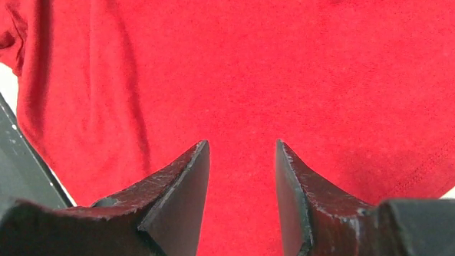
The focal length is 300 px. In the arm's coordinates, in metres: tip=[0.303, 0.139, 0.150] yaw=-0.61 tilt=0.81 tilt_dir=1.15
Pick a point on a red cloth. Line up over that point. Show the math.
Red cloth: pixel (338, 43)
Where the gripper would land: (275, 118)
Gap right in the image ≈ 0.056 m
Gap up in the image ≈ 0.068 m
Image right, in the arm's axes = (cos(yaw), sin(yaw)) = (cos(-0.61), sin(-0.61)) = (0.820, -0.573)
Image up, in the arm's axes = (-sin(yaw), cos(yaw)) = (0.573, 0.820)
Move = gap right × image right + gap up × image up = 0.056 × (0.820, -0.573) + 0.068 × (0.573, 0.820) = (0.085, 0.024) m
New position = tip + move = (0.303, 0.139) + (0.085, 0.024) = (0.388, 0.163) m
Distance to move = √(0.085² + 0.024²) = 0.088 m
Already lined up (within 0.02 m)? 0.088 ≥ 0.02, so no
